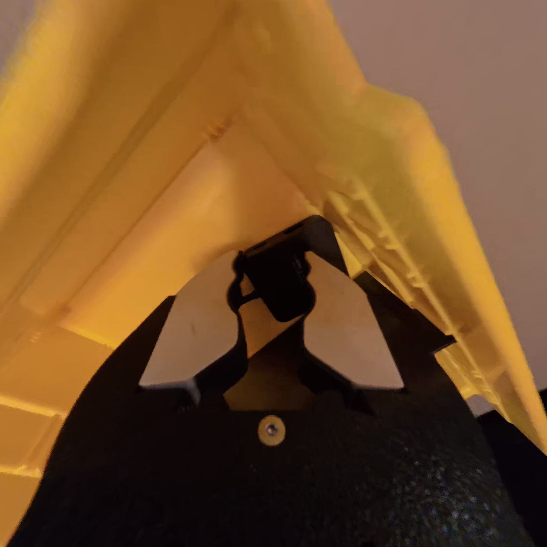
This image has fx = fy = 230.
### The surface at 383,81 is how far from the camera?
Approximately 12 centimetres

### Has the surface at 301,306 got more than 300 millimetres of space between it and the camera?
No

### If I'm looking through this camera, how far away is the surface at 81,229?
Approximately 7 centimetres

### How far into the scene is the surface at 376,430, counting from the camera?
Approximately 5 centimetres

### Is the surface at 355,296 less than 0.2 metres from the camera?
Yes

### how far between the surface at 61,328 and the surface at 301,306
Approximately 17 centimetres

